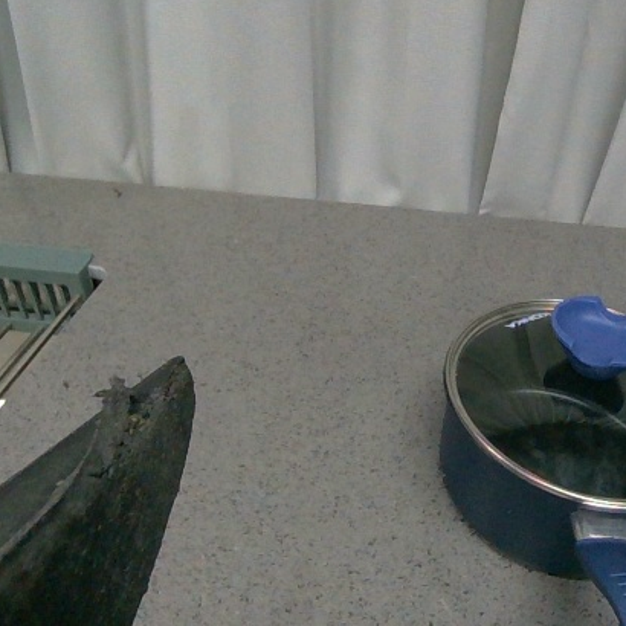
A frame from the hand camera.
up or down in the picture so the gripper points at the pot seen at (518, 496) -> Head down to aim at the pot seen at (518, 496).
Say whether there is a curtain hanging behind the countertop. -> Yes, there is.
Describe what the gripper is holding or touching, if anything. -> The gripper doesn't appear to be holding or touching anything.
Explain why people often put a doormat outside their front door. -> A doormat lets people wipe dirt and moisture off their shoes before they come inside.
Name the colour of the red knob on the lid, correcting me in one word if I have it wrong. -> Blue
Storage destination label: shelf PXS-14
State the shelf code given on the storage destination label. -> Shelf PXS-14
